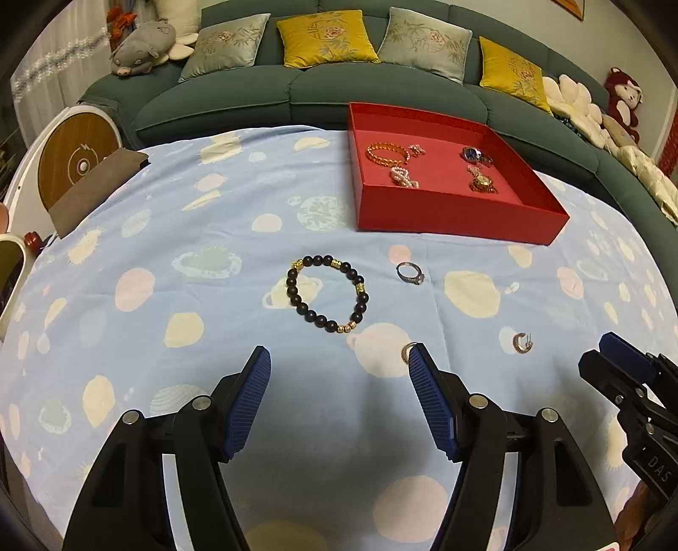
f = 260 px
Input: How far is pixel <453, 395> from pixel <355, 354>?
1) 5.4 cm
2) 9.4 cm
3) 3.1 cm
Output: 2
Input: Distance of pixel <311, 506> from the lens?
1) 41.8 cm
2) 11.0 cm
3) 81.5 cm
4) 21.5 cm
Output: 2
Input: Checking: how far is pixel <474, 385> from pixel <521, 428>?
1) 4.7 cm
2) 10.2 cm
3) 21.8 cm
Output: 2
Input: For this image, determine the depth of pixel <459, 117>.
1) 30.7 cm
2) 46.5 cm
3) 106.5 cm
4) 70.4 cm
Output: 4
